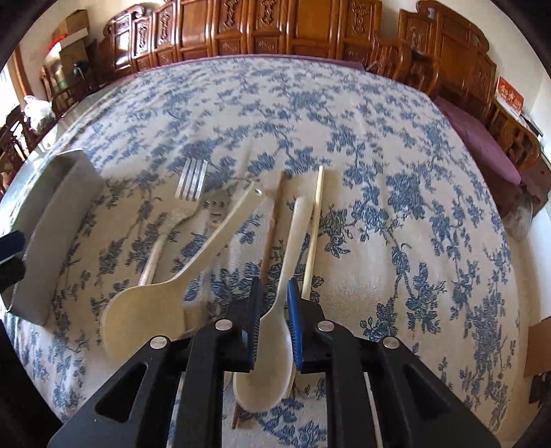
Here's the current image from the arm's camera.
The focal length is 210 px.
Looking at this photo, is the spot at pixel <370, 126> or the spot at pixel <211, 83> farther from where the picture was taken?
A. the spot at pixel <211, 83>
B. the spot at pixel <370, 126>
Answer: A.
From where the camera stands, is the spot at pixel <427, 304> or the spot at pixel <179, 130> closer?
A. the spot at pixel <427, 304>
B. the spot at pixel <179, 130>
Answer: A.
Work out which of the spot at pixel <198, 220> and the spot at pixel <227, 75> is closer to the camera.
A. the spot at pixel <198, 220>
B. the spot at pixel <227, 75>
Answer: A.
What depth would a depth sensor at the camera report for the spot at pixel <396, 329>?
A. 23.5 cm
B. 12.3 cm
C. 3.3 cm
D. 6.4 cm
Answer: B.
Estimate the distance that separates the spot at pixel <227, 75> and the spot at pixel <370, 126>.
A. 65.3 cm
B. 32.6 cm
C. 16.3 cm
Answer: B.
